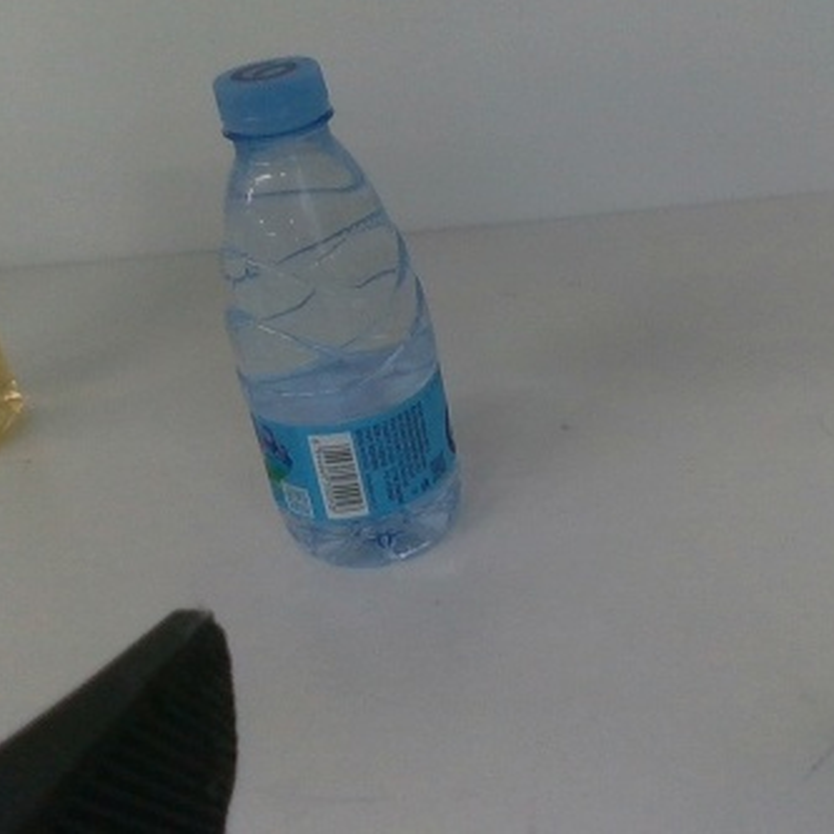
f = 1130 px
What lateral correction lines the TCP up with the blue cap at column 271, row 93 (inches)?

2.7 left

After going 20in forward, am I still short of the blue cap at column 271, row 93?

no

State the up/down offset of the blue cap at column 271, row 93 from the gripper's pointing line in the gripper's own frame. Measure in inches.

1.5 up

